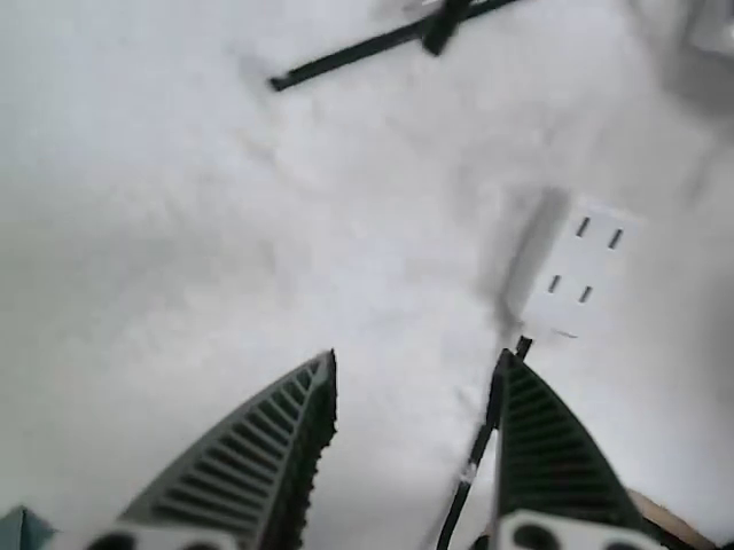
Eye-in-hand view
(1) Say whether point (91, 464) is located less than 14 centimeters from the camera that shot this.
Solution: No
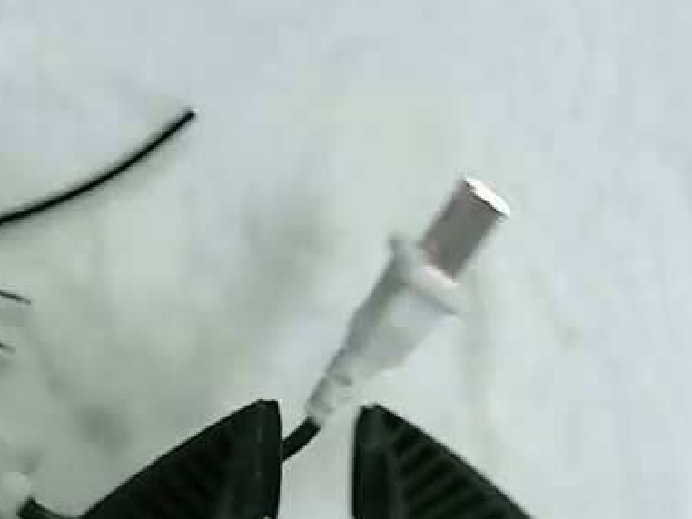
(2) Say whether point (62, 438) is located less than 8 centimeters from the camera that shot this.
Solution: No
